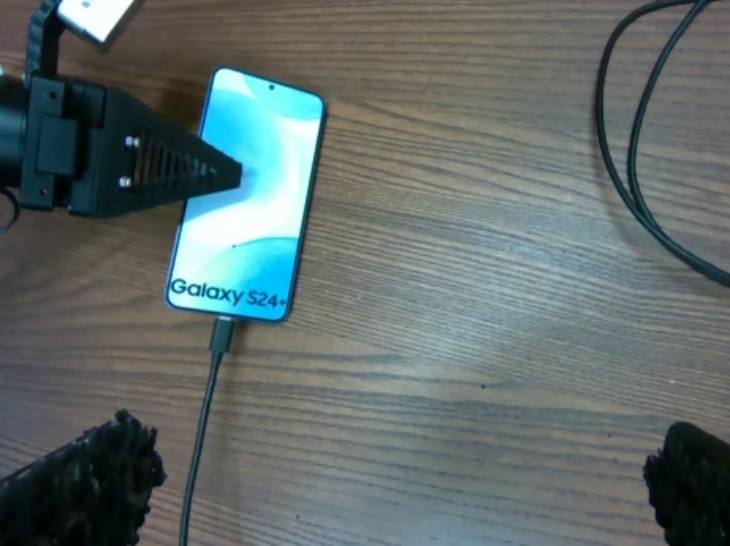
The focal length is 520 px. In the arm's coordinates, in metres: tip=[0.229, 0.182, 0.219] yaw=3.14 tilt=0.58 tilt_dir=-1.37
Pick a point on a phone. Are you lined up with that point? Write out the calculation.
Phone: at (236, 254)
Going straight down, the gripper lands at: (464, 366)
Offset right in the picture ≈ -0.144 m
Offset up in the picture ≈ 0.070 m
Picture right, in the arm's axes = (cos(yaw), sin(yaw)) = (cos(3.14), sin(3.14)) = (-1.000, 0.002)
Picture up, in the arm's axes = (-sin(yaw), cos(yaw)) = (-0.002, -1.000)
Move = offset right · picture right + offset up · picture up = -0.144 · (-1.000, 0.002) + 0.070 · (-0.002, -1.000) = (0.144, -0.070) m
Goal = tip + move = (0.229, 0.182) + (0.144, -0.070) = (0.373, 0.112) m
Length of the move = √(0.144² + (-0.070)²) = 0.160 m
Lined up (within 0.02 m)? 0.160 ≥ 0.02, so no
